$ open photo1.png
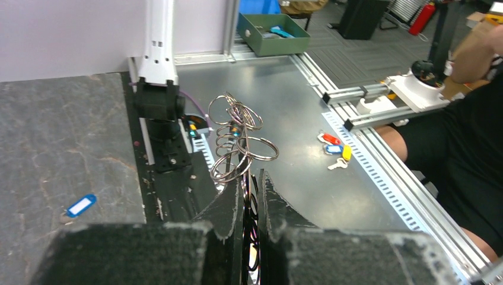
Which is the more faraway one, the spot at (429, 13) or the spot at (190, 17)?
the spot at (429, 13)
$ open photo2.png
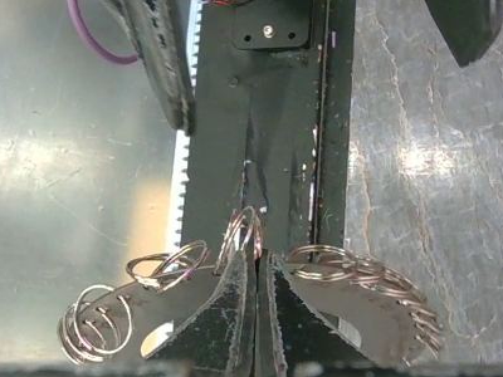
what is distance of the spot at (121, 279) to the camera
481 mm
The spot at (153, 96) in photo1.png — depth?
449 mm
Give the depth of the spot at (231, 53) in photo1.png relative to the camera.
827 mm
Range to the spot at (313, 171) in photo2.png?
451 mm
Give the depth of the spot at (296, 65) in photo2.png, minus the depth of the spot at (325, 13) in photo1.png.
-2869 mm
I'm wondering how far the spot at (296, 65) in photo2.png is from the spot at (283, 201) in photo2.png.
121 mm
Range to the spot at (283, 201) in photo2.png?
453 mm
